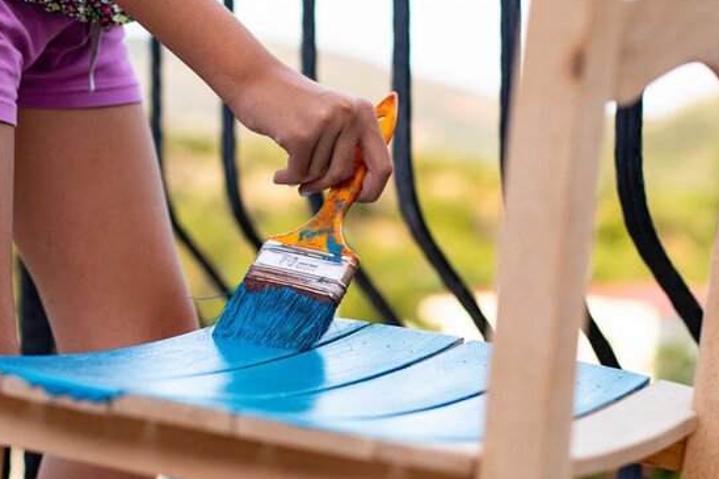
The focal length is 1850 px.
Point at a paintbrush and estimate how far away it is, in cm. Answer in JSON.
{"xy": [301, 270], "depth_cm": 126.4}
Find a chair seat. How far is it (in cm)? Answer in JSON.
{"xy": [329, 393], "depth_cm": 114.5}
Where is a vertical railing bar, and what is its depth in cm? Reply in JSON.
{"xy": [667, 268], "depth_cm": 145.6}
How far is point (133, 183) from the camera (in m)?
1.46
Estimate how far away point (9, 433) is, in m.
1.12
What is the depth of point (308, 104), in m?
1.23
